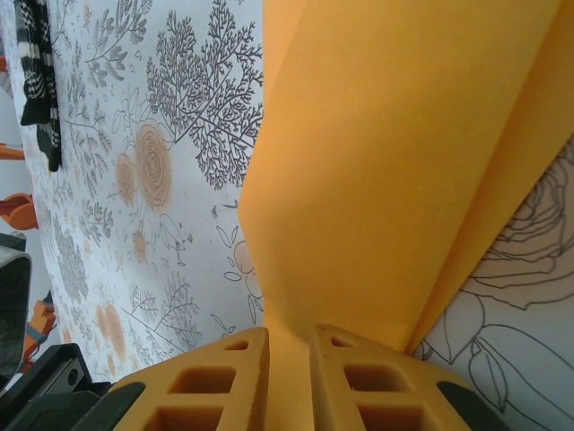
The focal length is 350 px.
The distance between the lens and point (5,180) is 56.7 centimeters.
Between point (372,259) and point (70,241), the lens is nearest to point (372,259).
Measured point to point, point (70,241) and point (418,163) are 38.7 centimeters apart.
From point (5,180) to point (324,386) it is 69.0 centimeters.
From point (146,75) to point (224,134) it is 6.7 centimeters.
